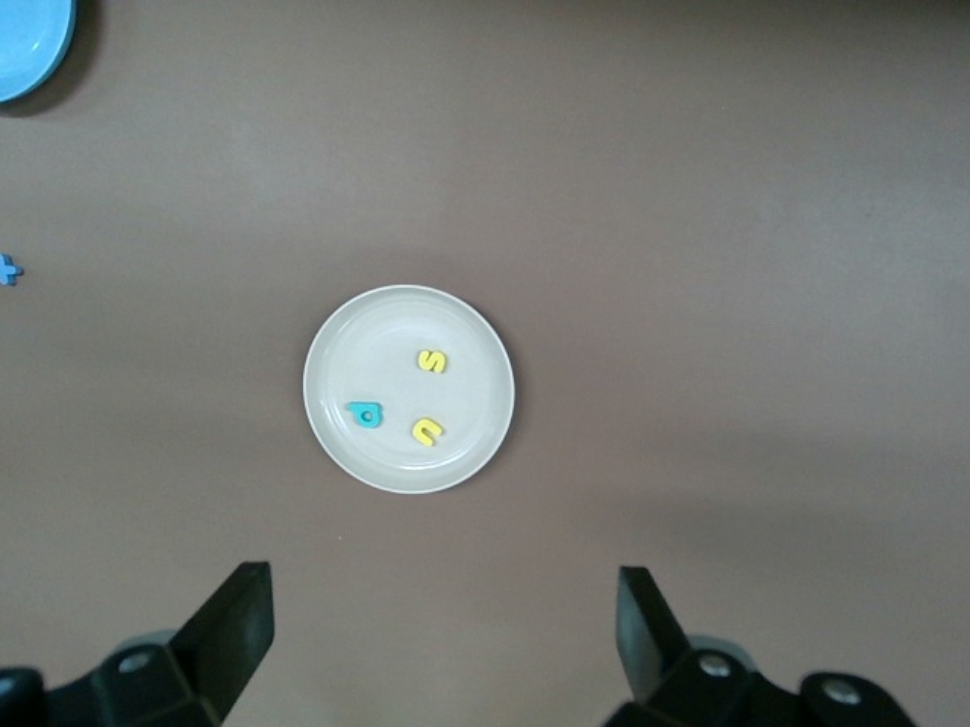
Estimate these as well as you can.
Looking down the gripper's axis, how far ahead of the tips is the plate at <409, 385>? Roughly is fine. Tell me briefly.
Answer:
Roughly 40 centimetres ahead of the tips.
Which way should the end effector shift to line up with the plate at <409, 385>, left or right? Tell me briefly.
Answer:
It's left for the plate at <409, 385>.
